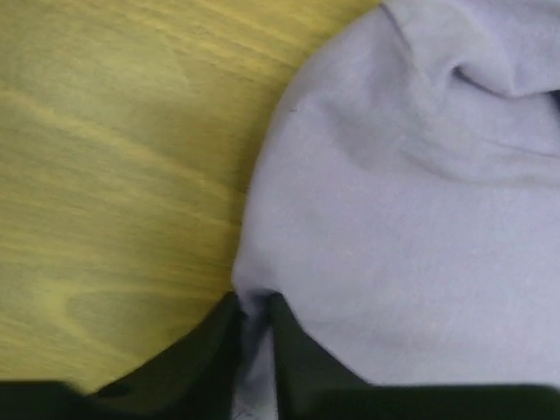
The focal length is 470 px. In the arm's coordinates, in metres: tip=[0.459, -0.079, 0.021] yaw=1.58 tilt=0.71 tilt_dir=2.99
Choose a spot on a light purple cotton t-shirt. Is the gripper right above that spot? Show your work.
Light purple cotton t-shirt: pixel (423, 218)
Going straight down, the gripper lands at: (254, 298)
Offset right in the image ≈ 0.056 m
Offset up in the image ≈ 0.024 m
Image right, in the arm's axes = (cos(yaw), sin(yaw)) = (cos(1.58), sin(1.58)) = (-0.009, 1.000)
Image up, in the arm's axes = (-sin(yaw), cos(yaw)) = (-1.000, -0.009)
Move = offset right · image right + offset up · image up = 0.056 · (-0.009, 1.000) + 0.024 · (-1.000, -0.009) = (-0.025, 0.056) m
Target = tip + move = (0.459, -0.079) + (-0.025, 0.056) = (0.434, -0.023) m
Distance to move = √((-0.025)² + 0.056²) = 0.061 m
Lined up (within 0.02 m)? 0.061 ≥ 0.02, so no
